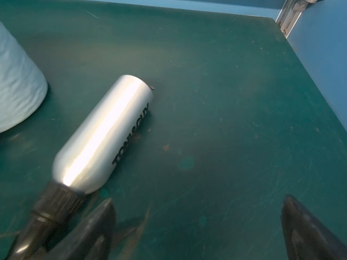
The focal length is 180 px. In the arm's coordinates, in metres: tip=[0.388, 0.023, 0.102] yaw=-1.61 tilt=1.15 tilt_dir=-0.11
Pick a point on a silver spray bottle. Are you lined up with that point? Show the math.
Silver spray bottle: at (104, 129)
Spot straight below the gripper: (178, 229)
Error right in the image ≈ -0.073 m
Error up in the image ≈ 0.068 m
Image right, in the arm's axes = (cos(yaw), sin(yaw)) = (cos(-1.61), sin(-1.61)) = (-0.039, -0.999)
Image up, in the arm's axes = (-sin(yaw), cos(yaw)) = (0.999, -0.039)
Move = error right × image right + error up × image up = -0.073 × (-0.039, -0.999) + 0.068 × (0.999, -0.039) = (0.071, 0.070) m
Target = tip + move = (0.388, 0.023) + (0.071, 0.070) = (0.459, 0.093) m
Distance to move = √(0.071² + 0.070²) = 0.100 m
Lined up (within 0.02 m)? 0.100 ≥ 0.02, so no
